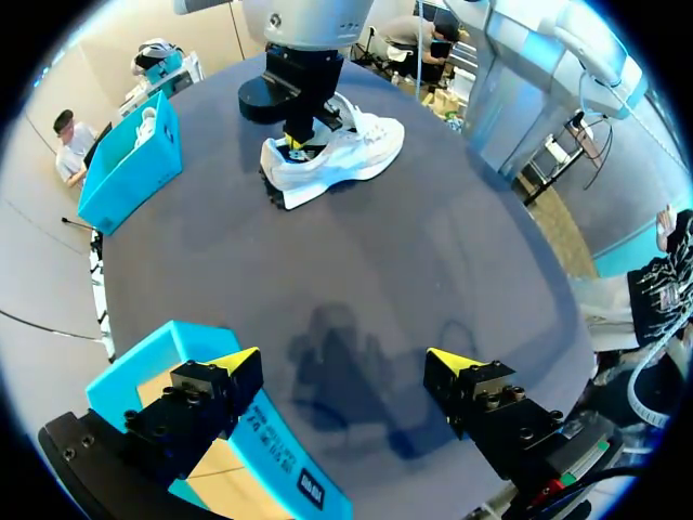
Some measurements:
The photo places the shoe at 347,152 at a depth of 33.0 cm.
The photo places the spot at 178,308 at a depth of 32.5 cm.
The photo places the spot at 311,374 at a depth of 30.2 cm.
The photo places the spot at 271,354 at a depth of 30.9 cm.
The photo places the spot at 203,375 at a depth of 6.1 cm.
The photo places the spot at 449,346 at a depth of 31.5 cm.
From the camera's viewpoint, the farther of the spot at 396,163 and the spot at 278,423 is the spot at 396,163.
